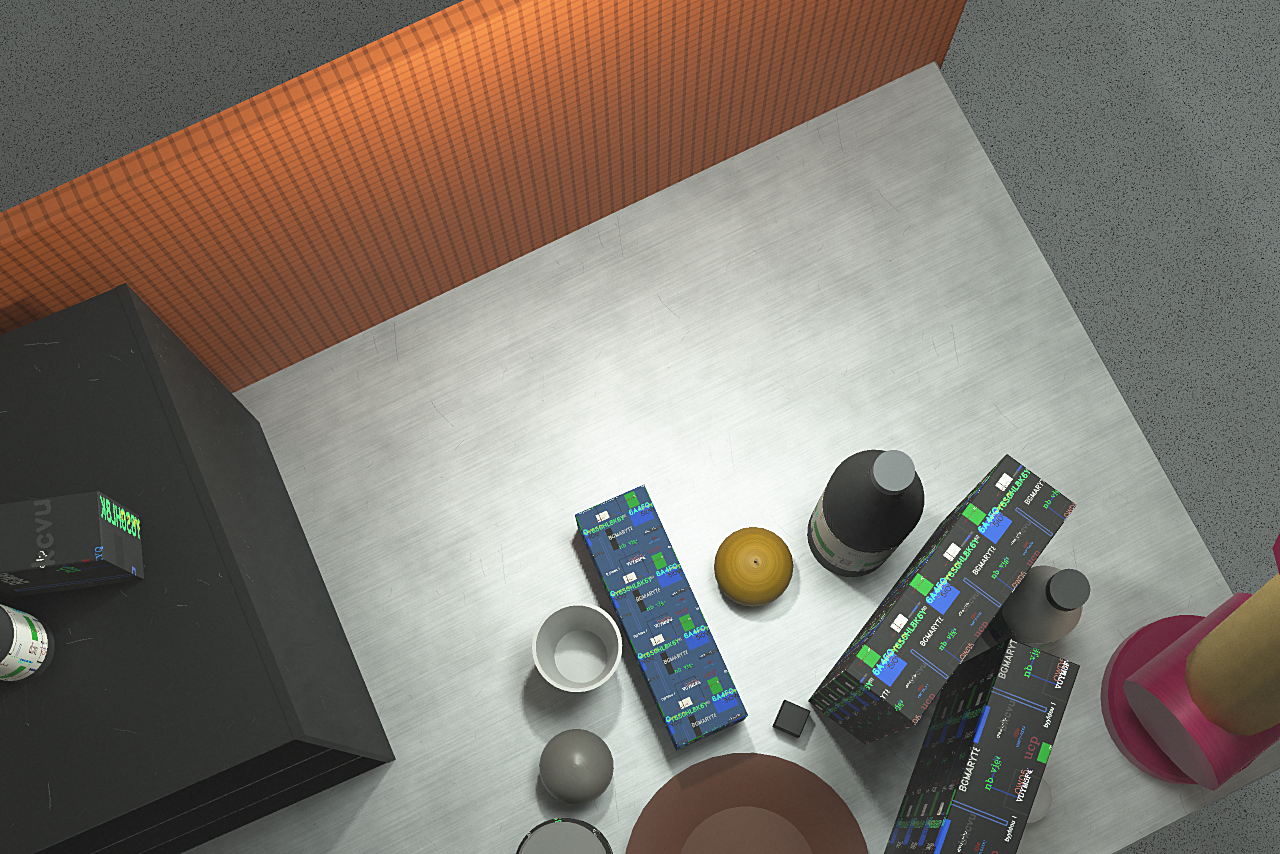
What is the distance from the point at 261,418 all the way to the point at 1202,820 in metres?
1.265

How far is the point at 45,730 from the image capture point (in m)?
1.196

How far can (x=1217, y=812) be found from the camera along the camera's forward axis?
2.286 meters

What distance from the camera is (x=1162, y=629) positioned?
1.609 meters

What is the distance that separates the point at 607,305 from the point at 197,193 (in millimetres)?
516

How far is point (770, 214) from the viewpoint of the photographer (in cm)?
172.3

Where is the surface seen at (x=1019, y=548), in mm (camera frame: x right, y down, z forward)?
(266, 85, 1340)

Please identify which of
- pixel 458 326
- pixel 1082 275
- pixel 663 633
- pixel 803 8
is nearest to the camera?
pixel 803 8

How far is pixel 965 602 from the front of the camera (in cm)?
133.2

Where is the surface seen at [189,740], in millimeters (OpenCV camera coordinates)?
(-282, 196, 1194)

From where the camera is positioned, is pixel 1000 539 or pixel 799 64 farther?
pixel 799 64

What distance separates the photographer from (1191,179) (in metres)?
2.450

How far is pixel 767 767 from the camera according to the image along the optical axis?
1.608 m

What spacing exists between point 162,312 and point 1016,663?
0.680m

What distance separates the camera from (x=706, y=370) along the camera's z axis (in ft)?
5.555

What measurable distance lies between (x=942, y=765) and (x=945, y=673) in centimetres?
16.0

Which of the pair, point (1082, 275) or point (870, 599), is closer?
point (870, 599)
